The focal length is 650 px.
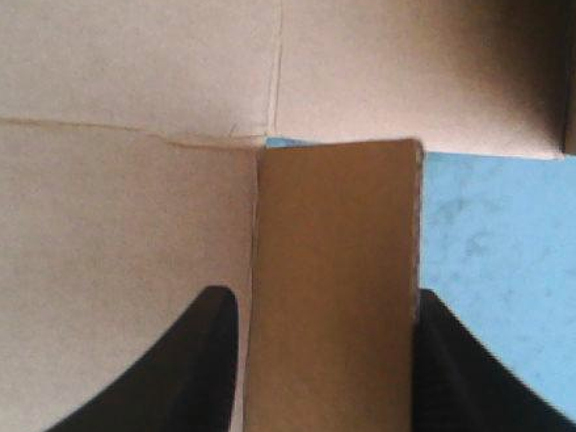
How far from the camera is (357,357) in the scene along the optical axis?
0.398ft

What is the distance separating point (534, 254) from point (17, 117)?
161 mm

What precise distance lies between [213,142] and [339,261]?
6.2cm

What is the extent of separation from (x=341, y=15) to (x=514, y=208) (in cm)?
8.5

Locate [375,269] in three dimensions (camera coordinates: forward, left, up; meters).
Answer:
(0.118, -0.016, -0.010)

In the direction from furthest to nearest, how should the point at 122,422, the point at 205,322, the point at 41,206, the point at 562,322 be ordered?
the point at 562,322 → the point at 41,206 → the point at 205,322 → the point at 122,422

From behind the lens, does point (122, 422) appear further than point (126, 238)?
No

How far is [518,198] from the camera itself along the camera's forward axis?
209mm

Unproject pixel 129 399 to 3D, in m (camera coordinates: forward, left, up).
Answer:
(0.083, 0.019, -0.022)

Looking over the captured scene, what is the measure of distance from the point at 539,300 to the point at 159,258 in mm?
127

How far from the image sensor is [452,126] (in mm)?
196

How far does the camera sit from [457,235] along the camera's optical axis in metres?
0.204

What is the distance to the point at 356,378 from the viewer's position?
12.1cm

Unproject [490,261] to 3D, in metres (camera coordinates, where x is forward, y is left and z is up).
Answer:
(0.209, -0.065, -0.015)

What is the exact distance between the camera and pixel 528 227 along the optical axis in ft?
0.694

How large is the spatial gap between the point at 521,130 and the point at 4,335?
0.159m

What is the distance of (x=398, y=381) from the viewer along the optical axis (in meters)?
0.111

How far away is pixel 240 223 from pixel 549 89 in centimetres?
10.9

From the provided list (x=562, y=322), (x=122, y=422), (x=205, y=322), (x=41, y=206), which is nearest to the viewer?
(x=122, y=422)

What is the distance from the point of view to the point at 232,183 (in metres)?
0.178

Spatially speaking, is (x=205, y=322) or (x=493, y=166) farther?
(x=493, y=166)

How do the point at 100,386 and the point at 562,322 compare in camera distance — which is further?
the point at 562,322

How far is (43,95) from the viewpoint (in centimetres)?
16.1
